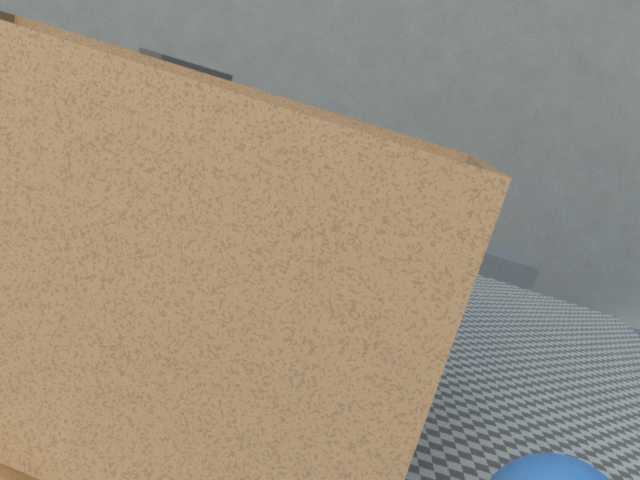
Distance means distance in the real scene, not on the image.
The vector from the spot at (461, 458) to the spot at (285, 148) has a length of twenty-six centimetres.
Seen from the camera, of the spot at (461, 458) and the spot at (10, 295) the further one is the spot at (461, 458).
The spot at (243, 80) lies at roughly three hundred eighty-six centimetres from the camera.
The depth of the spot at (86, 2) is three hundred fifty-three centimetres.
